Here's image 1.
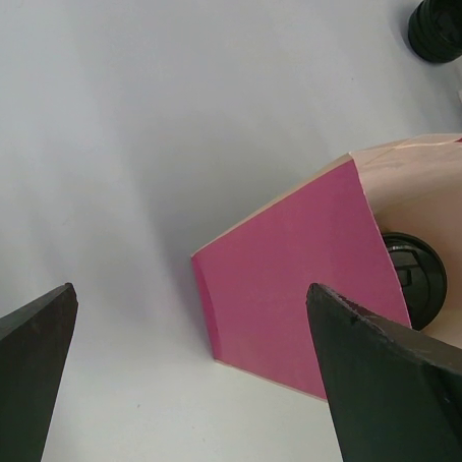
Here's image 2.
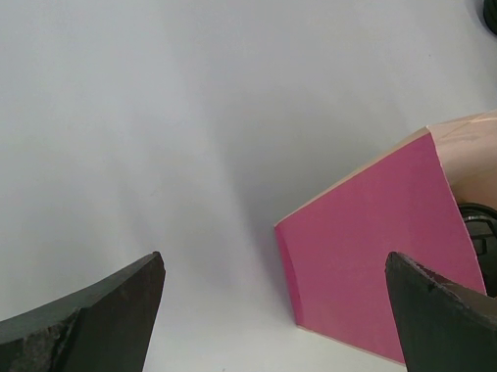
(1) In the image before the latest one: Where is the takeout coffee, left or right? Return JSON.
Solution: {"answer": "right"}
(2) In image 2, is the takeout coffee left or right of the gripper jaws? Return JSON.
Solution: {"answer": "right"}
